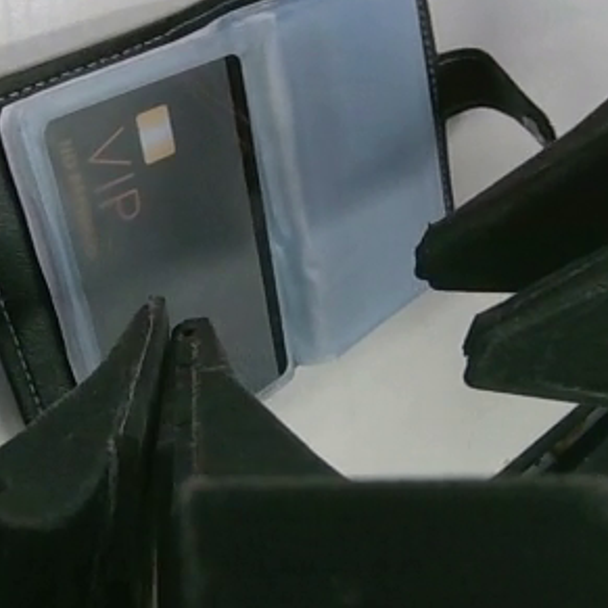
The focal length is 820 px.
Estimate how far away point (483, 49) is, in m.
0.268
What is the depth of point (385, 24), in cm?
21.7
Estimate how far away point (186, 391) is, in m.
0.105
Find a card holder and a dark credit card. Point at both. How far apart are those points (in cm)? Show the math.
Card holder: at (331, 170), depth ≈ 20.9 cm
Dark credit card: at (151, 161), depth ≈ 17.4 cm
Difference in the image plane ≈ 4.3 cm
Depth difference = 20.9 − 17.4 = 3.5 cm
Distance = √(difference in the image plane² + depth difference²) = √(4.3² + 3.5²) = 5.5 cm
